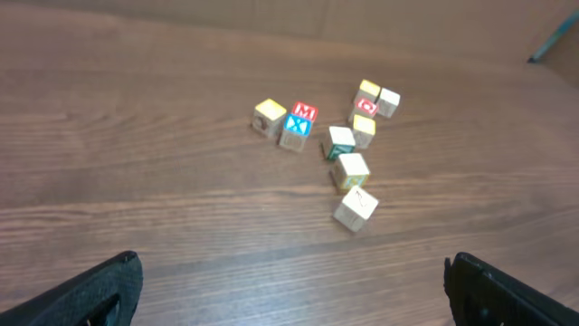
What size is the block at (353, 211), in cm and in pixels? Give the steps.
Real size: about 4.1 cm
Edges: (344, 225), (367, 193)
Apparent size = sqrt((367 - 344)^2 + (225 - 193)^2) = 39 px
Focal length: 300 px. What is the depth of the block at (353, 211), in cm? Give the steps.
Distance from the camera = focal length * real size / apparent size = 300 * 4.1 / 39 = 31.5 cm
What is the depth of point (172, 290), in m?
0.23
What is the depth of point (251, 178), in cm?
32.4
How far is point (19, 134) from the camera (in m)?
0.29
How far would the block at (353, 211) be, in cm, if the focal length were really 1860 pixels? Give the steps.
Distance from the camera = focal length * real size / apparent size = 1860 * 4.1 / 39 = 195.5 cm
